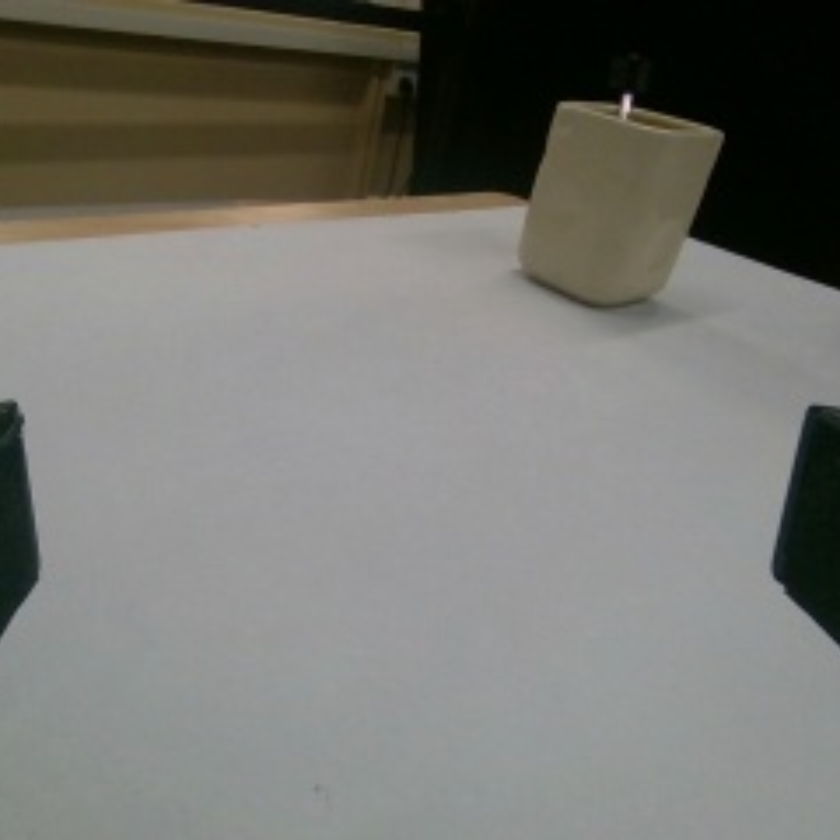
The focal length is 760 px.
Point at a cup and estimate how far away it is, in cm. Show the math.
Location: (621, 197)
Edges: (540, 167), (691, 223)
Span in pixels = sqrt((691 - 540)^2 + (223 - 167)^2) = 161 px
True span ≈ 9.9 cm
Depth = focal length * true span / span in pixels = 760 * 9.9 / 161 = 46.7 cm
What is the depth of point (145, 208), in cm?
171.4
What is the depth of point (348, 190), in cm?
200.0
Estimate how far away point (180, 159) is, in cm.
169.9
